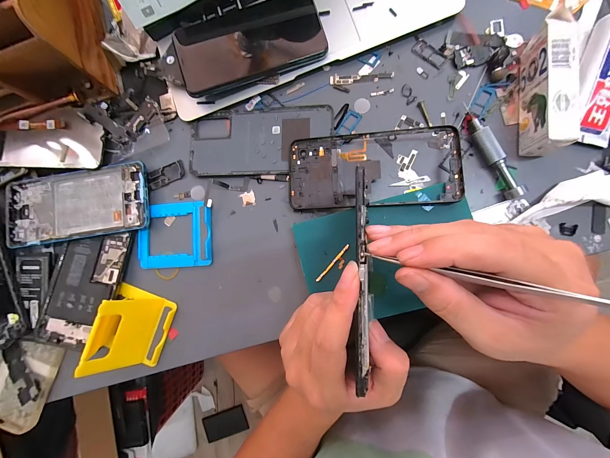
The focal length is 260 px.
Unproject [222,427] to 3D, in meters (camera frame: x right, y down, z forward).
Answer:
(-0.318, 0.759, 0.988)

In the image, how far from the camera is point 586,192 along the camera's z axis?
0.742 ft

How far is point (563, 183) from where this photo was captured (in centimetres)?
24.1

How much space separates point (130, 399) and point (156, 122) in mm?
675

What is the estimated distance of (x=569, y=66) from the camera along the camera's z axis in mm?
218

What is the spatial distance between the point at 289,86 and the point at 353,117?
8.1 centimetres

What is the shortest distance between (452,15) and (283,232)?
0.285 m

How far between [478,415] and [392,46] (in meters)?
0.424

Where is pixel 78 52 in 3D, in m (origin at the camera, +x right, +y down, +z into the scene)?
(-0.230, -0.179, 0.260)

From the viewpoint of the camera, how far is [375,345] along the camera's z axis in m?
0.196

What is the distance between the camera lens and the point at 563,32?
0.221 meters

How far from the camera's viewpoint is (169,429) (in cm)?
92.6

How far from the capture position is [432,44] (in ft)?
0.888

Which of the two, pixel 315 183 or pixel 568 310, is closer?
pixel 568 310

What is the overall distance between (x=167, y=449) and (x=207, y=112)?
1.166 meters

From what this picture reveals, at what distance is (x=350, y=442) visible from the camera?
0.963ft

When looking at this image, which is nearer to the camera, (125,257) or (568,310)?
(568,310)

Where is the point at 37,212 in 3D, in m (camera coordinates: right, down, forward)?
(-0.302, -0.018, 0.290)

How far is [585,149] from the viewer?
9.80 inches

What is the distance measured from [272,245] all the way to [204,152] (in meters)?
0.129

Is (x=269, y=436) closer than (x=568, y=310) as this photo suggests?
No
